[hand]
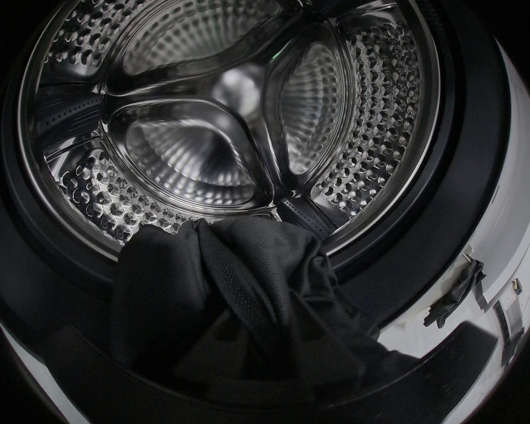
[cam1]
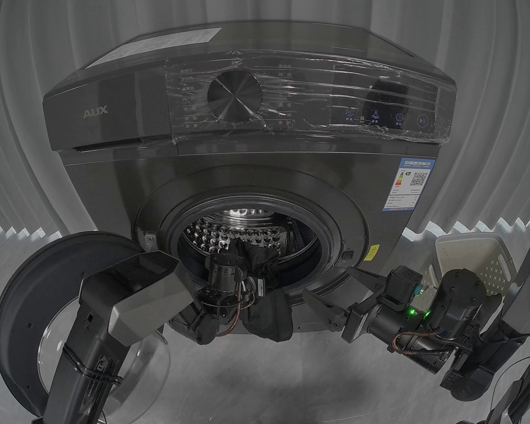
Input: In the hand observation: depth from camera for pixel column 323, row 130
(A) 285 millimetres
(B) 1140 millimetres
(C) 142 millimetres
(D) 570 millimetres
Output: (A) 285 millimetres
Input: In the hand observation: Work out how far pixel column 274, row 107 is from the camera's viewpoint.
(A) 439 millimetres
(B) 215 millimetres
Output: (B) 215 millimetres
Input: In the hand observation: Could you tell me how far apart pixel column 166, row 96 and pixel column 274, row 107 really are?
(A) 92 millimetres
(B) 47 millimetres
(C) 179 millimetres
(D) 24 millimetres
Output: (C) 179 millimetres
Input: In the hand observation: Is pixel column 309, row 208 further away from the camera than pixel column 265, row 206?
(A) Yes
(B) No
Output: (B) No
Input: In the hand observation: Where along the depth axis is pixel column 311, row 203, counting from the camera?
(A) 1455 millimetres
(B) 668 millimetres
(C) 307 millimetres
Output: (C) 307 millimetres
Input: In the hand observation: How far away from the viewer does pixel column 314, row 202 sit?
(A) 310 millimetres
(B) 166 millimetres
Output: (A) 310 millimetres
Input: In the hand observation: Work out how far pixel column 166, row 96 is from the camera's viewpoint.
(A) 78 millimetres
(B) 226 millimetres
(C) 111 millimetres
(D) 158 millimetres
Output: (D) 158 millimetres
